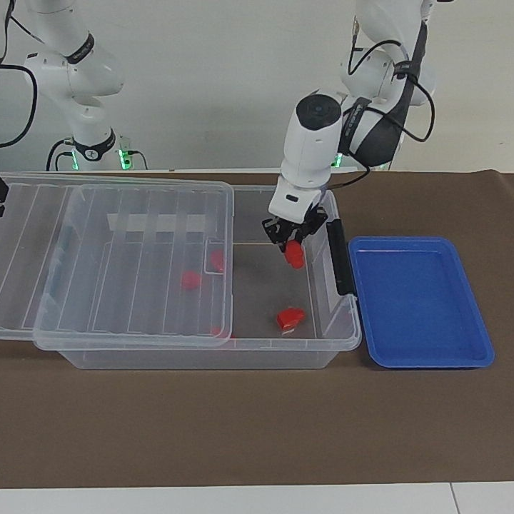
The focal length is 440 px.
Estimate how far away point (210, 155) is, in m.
2.009
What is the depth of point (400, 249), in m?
1.080
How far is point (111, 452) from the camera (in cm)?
81.4
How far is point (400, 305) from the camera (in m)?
0.998
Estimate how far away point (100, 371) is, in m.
0.901
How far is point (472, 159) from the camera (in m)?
2.093
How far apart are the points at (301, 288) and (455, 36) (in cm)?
122.6
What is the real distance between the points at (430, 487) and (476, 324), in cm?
36.5
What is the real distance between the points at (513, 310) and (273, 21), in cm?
118.7
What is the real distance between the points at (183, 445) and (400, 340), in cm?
50.3
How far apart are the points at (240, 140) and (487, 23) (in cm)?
100.7
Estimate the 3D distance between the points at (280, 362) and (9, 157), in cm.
164.2
